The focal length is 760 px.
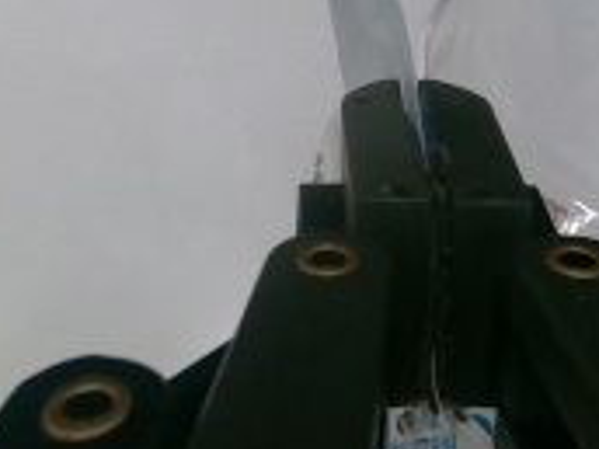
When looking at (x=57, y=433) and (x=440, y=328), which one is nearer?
(x=57, y=433)

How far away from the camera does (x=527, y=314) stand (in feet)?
0.246

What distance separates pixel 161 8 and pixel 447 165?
234mm

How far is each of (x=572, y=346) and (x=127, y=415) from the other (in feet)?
0.126

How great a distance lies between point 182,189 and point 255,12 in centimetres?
8.3

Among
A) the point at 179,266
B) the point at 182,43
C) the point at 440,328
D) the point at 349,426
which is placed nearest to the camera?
the point at 349,426

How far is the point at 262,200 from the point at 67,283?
7.2cm

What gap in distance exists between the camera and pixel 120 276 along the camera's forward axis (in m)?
0.264

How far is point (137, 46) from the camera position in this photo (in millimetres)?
295

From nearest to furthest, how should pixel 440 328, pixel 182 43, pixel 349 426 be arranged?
1. pixel 349 426
2. pixel 440 328
3. pixel 182 43

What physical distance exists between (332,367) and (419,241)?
2.7cm

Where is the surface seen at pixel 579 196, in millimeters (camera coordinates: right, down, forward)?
(60, -6, 157)

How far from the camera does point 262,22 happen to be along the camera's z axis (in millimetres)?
305

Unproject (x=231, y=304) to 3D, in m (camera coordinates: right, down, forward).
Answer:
(-0.023, 0.027, 0.265)

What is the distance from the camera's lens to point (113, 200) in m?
0.273

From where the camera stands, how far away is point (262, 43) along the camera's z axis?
0.990 feet

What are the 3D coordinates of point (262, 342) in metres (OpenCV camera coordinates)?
(-0.003, 0.010, 0.068)

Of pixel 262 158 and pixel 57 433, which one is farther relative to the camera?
pixel 262 158

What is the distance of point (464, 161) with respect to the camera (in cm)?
9.4

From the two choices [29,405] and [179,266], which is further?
[179,266]

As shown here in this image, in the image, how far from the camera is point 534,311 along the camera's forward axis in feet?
0.240

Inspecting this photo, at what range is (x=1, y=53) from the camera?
0.287 m

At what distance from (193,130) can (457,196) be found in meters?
0.209
